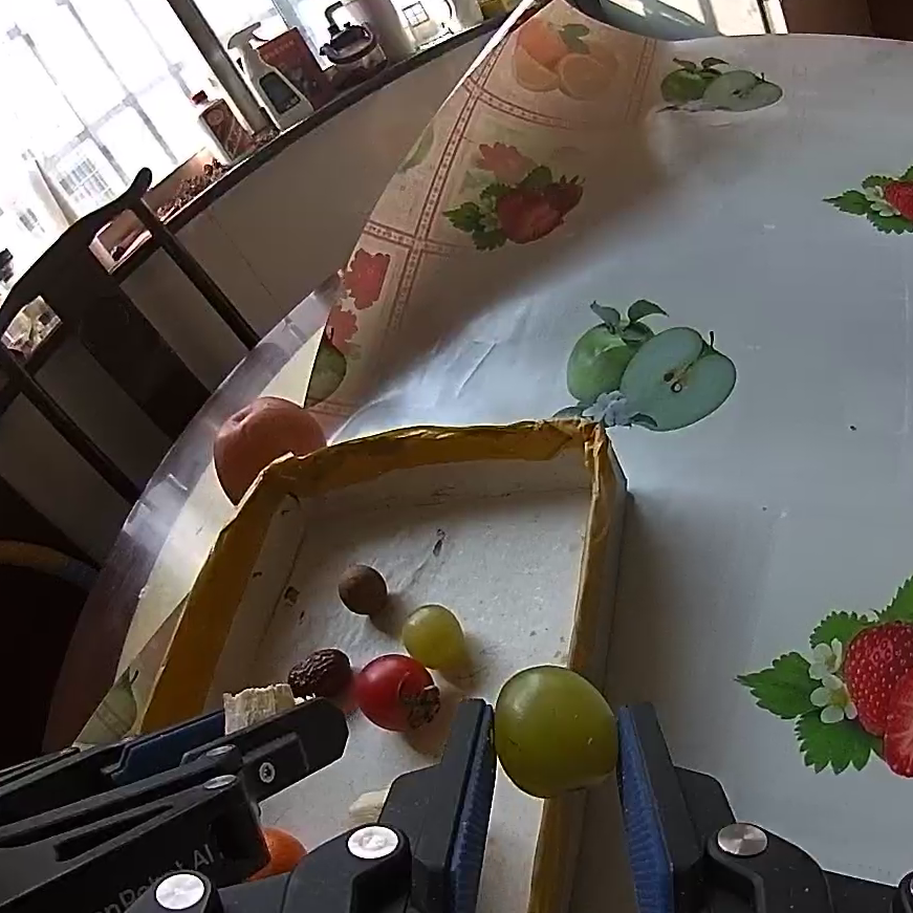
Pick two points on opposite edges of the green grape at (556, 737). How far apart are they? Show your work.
Physical size ≈ 2.6 cm
Edge pixels: (556, 666), (556, 798)
Size in the image = 798 - 666 = 132 px
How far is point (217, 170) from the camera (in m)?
0.999
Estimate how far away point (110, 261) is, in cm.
91.3
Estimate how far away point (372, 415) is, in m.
0.389
